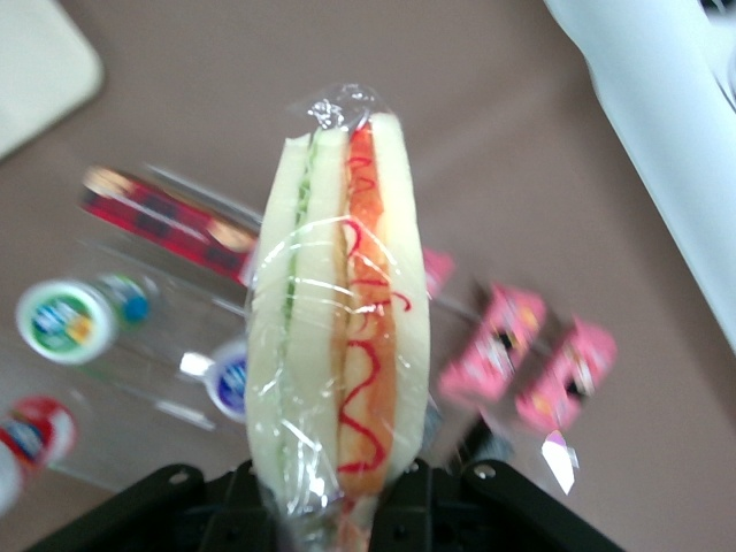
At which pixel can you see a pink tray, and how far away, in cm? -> I don't see the pink tray anywhere in the frame.
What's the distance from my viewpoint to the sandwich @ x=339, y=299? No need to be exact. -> 11 cm.
